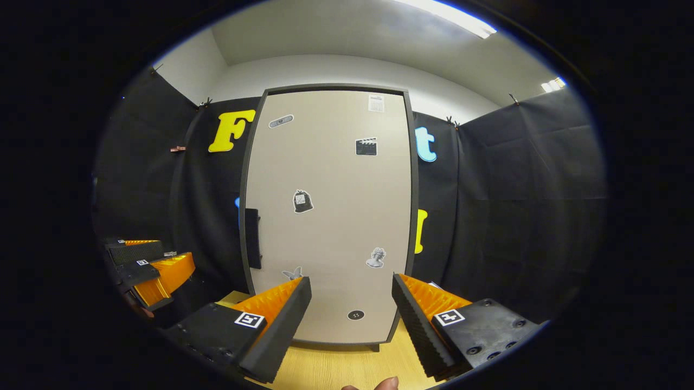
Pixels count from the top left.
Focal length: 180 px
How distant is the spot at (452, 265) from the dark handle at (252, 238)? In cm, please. About 103.3 cm.
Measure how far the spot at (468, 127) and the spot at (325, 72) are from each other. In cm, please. About 122.8 cm.
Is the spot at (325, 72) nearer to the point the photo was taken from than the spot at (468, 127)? No.
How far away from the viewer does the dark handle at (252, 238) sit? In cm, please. About 32.9 cm.
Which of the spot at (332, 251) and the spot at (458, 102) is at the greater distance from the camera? The spot at (458, 102).
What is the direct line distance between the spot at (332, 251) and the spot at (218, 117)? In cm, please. About 110.4 cm.
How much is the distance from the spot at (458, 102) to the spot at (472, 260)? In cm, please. About 166.6 cm.
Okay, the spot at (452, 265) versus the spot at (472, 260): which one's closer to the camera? The spot at (472, 260).
